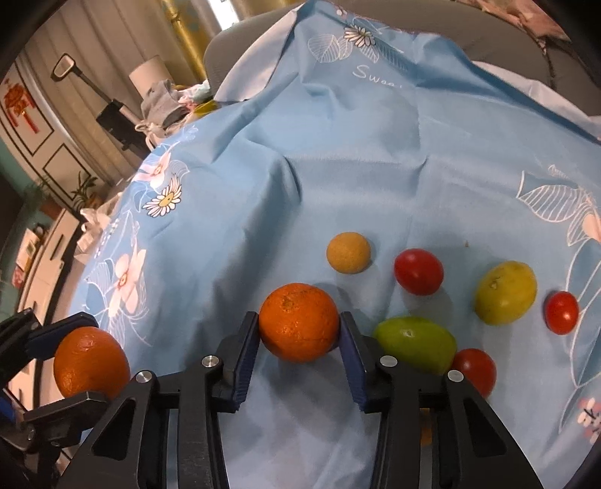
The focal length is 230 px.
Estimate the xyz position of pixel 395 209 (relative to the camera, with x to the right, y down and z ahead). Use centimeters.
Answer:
(6.8, -3.4, 15.2)

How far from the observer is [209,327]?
120 mm

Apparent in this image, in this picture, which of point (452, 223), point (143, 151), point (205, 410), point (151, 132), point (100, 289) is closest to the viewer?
point (205, 410)

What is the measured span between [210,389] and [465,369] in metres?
0.105

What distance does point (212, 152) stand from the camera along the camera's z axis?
26.2cm

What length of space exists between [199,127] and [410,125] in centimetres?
35.3

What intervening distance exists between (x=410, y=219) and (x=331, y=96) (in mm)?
207

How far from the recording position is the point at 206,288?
128 mm

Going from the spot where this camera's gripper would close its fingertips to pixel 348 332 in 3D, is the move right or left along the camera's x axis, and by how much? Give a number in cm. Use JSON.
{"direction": "right", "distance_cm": 2.1}

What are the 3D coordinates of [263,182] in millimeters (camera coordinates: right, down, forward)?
(-26, -55, 160)

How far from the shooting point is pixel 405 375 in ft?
0.220

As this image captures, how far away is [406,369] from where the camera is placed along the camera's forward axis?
0.230 ft

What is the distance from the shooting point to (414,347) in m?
0.086

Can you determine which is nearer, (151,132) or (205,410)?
(205,410)

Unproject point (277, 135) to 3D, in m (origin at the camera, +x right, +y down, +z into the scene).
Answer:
(-0.025, -0.141, 0.239)

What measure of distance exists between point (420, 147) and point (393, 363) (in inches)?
6.60

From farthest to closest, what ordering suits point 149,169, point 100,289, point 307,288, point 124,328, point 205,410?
point 149,169 → point 100,289 → point 124,328 → point 307,288 → point 205,410

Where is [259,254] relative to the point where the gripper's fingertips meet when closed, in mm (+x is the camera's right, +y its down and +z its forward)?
(-27, -39, 20)

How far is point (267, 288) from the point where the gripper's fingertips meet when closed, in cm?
3.4

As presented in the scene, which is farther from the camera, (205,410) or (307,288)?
(307,288)

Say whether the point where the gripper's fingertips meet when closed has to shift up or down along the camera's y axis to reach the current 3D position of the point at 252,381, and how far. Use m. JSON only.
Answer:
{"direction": "down", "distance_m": 0.036}

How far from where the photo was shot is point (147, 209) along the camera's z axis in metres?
0.233

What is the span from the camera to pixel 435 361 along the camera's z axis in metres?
0.080

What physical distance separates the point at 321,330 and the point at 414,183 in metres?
0.118

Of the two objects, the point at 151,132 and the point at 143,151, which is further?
the point at 143,151

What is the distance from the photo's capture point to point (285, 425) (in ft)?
0.339

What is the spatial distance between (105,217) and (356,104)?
0.608m
